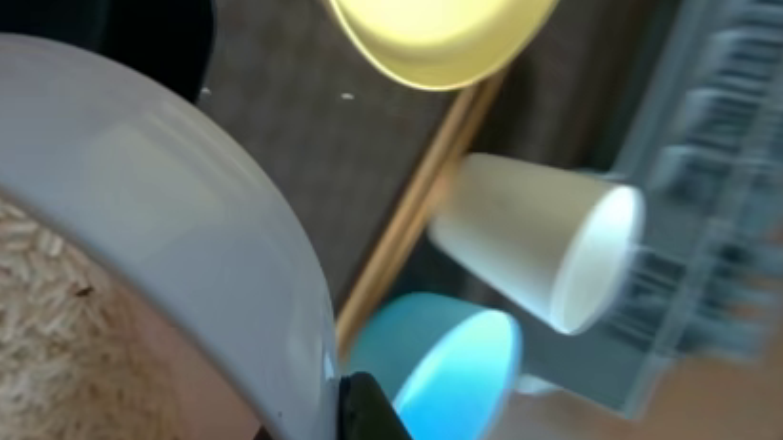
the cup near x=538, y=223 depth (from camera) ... 0.281 metres
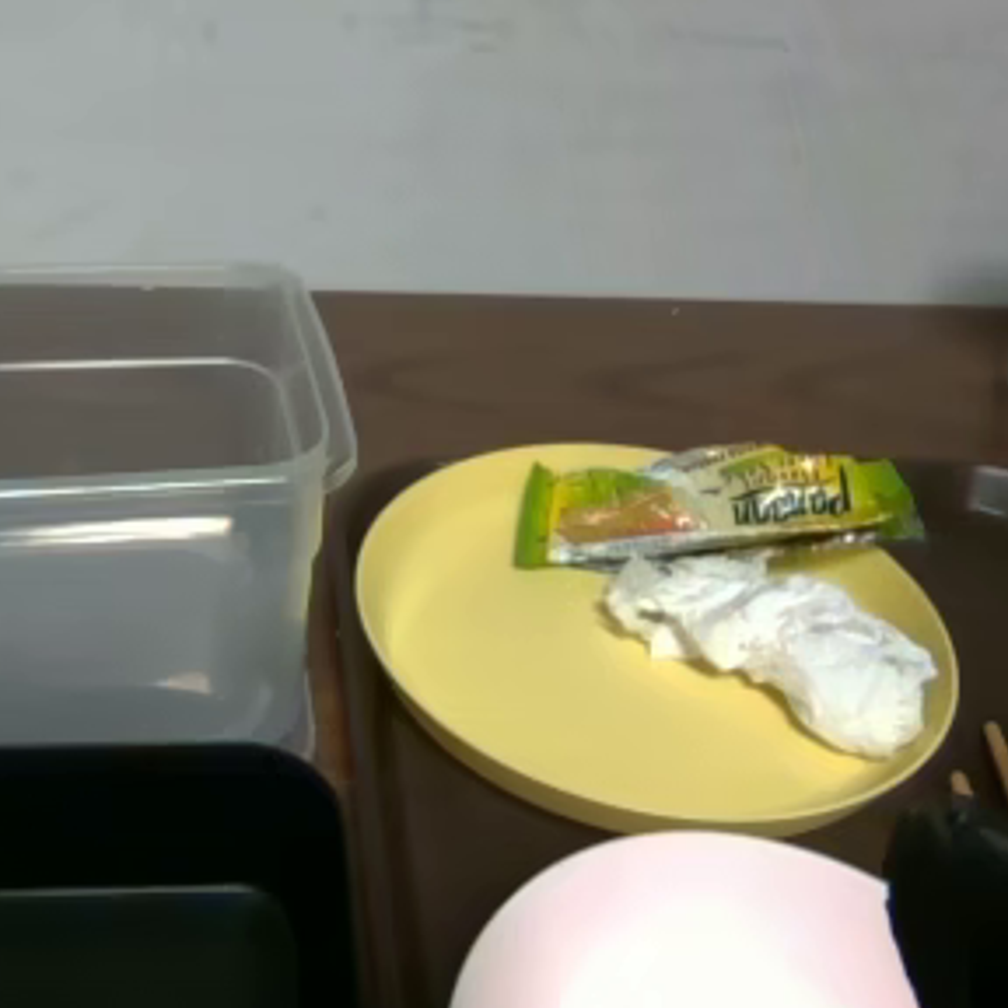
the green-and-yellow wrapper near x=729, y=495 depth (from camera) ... 0.408 metres
